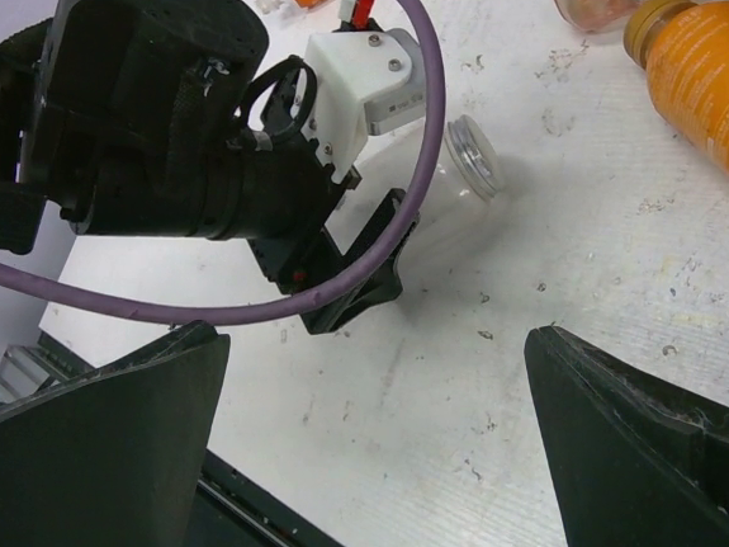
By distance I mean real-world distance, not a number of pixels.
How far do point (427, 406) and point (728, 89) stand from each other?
9.26 inches

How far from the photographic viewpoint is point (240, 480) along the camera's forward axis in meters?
0.428

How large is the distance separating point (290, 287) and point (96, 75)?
0.155 metres

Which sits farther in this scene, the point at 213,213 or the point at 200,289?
the point at 200,289

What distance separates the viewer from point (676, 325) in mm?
277

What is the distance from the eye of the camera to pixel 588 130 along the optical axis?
33.8 centimetres

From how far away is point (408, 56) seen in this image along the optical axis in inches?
9.94

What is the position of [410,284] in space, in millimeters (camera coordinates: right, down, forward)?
(32, 8, 385)

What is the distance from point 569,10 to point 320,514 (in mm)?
364

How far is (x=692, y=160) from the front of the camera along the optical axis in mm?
295

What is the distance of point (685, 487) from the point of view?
71mm

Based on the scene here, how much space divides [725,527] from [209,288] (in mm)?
495

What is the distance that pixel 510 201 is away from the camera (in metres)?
0.357

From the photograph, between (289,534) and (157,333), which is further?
(157,333)

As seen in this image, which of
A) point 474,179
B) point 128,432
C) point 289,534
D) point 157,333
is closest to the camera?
point 128,432

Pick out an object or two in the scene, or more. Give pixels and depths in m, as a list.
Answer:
- red plug (364, 10): 0.259 m
- white block (359, 81): 0.244 m

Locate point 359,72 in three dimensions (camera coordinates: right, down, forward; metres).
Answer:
(-0.002, -0.090, 0.246)

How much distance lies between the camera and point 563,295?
0.317 m
